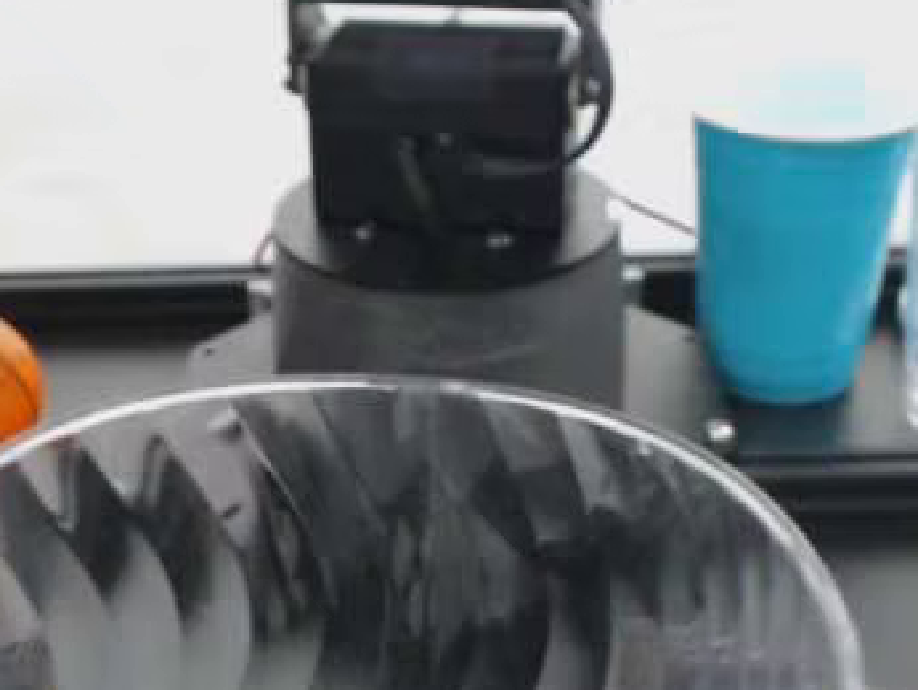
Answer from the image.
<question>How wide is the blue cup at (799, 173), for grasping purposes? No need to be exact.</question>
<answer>Around 68 mm across.</answer>
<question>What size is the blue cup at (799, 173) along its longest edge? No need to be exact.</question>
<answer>It measures roughly 123 mm.</answer>
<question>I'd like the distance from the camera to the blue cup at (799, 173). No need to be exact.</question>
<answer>That's 601 mm.</answer>
